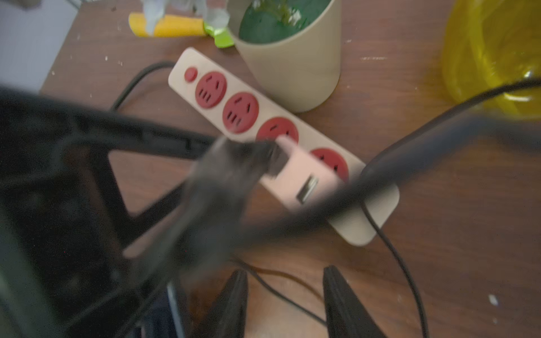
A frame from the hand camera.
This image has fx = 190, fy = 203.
Is the power strip more than 30 centimetres distant from the gripper fingertips along a straight line? Answer yes or no.
no
To line up with the beige flower pot at x=294, y=66, should the gripper slide right or left?
right
For the gripper to avoid the beige flower pot at x=294, y=66, is the correct image-space direction down or up?
down
